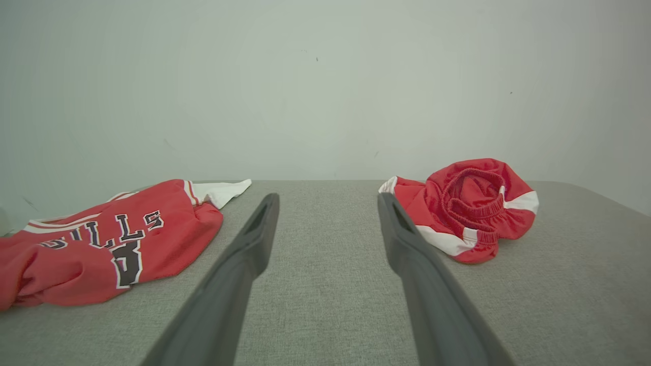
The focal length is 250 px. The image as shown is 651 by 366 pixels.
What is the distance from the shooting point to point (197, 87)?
0.62 metres

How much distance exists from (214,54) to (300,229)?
0.51 metres

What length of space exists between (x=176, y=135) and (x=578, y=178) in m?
1.24

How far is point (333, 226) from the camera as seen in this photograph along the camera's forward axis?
12.94 inches

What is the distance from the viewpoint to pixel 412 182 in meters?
0.42

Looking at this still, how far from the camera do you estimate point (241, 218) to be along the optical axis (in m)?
0.35

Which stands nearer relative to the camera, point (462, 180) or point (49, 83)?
point (462, 180)

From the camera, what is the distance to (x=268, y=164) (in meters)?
0.71

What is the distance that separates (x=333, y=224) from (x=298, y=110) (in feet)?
1.35

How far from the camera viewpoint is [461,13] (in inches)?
23.91

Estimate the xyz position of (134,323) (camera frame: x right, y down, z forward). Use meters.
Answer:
(-0.162, 0.125, 0.205)

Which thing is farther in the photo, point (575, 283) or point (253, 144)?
point (253, 144)

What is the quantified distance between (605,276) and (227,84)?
0.75m

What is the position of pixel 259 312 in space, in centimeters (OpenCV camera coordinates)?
(-5.8, 11.9, 21.7)

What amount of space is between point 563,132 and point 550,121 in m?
0.07

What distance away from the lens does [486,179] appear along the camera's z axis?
34.7 cm

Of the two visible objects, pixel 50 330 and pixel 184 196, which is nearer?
pixel 50 330

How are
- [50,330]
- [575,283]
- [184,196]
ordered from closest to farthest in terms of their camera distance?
[50,330] < [575,283] < [184,196]

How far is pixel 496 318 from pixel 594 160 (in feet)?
3.06

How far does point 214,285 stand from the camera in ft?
0.22

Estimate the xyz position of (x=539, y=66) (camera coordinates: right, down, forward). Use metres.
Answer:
(0.579, -0.299, 0.664)

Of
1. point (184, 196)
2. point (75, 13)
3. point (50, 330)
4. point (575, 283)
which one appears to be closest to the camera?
point (50, 330)

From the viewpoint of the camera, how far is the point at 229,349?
6.2 centimetres
